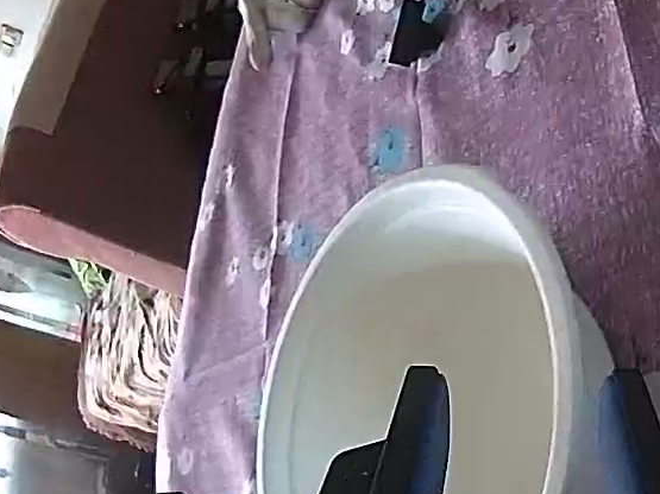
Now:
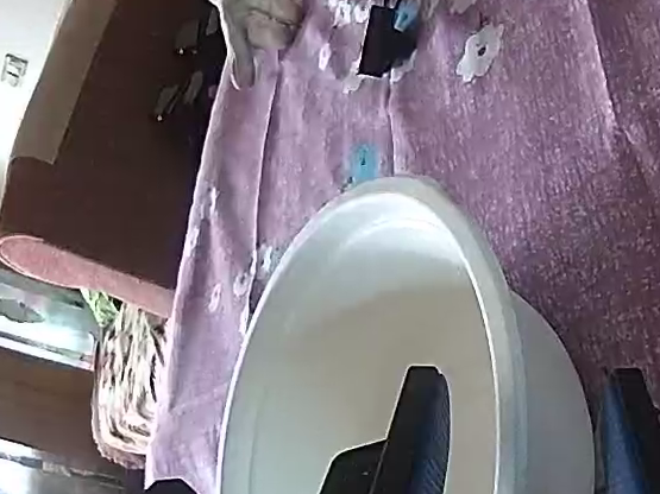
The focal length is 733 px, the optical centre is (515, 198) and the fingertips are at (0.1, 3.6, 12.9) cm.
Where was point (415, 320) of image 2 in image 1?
[455, 295]
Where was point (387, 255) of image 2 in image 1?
[435, 233]
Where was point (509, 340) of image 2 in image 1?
[563, 306]
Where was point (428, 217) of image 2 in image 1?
[480, 201]
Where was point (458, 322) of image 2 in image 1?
[496, 297]
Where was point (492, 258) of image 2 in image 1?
[546, 236]
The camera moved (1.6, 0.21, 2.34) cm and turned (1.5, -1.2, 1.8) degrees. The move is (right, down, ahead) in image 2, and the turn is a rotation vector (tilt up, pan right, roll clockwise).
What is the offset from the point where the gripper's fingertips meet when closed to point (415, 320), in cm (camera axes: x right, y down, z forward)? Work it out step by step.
In image 1: (455, 295)
Lens distortion: small
With the camera's turn undone = (455, 295) rotated by (-1.5, 1.2, -1.8) degrees = (474, 316)
Disparity in x = 474 - 415 = 59 px
Pixels from centre = 474 - 515 = -41 px
Depth = (focal length · move right - pixels from centre · move ahead) / disparity = (733 · 1.6 - (-41) · 2.34) / 59 = (1172.8 - (-95.94)) / 59 = 1268.74 / 59 = 21.5 cm
Right of the camera = (x - centre x) · depth / focal length = (415 - 515) · 21.5 / 733 = -2.9 cm
Down from the camera = (y - centre y) · depth / focal length = (320 - 198) · 21.5 / 733 = 3.6 cm
From the fingertips = (right, down, depth) - fingertips = (-2.9, 3.6, 21.5) - (0.1, 3.6, 12.9) = (-3.0, 0.0, 8.6) cm
Between the fingers? no
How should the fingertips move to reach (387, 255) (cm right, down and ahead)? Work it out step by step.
In image 1: (435, 233)
Lens distortion: small
With the camera's turn undone = (435, 233) rotated by (-1.5, 1.2, -1.8) degrees = (452, 254)
Disparity in x = 452 - 387 = 65 px
Pixels from centre = 452 - 515 = -63 px
Depth = (focal length · move right - pixels from centre · move ahead) / disparity = (733 · 1.6 - (-63) · 2.34) / 65 = (1172.8 - (-147.42)) / 65 = 1320.22 / 65 = 20.3 cm
Right of the camera = (x - centre x) · depth / focal length = (387 - 515) · 20.3 / 733 = -3.5 cm
Down from the camera = (y - centre y) · depth / focal length = (255 - 198) · 20.3 / 733 = 1.6 cm
From the fingertips = (right, down, depth) - fingertips = (-3.5, 1.6, 20.3) - (0.1, 3.6, 12.9) = (-3.6, -2.0, 7.4) cm
Between the fingers? no
